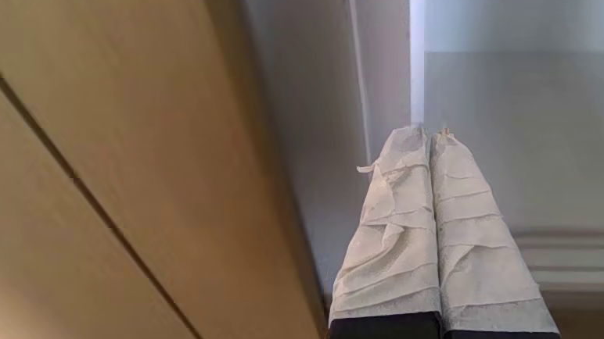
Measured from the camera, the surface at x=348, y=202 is 643mm away.
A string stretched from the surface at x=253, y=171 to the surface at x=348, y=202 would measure 298mm.
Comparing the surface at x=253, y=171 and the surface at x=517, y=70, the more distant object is the surface at x=517, y=70.
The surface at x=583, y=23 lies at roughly 1088mm from the camera.
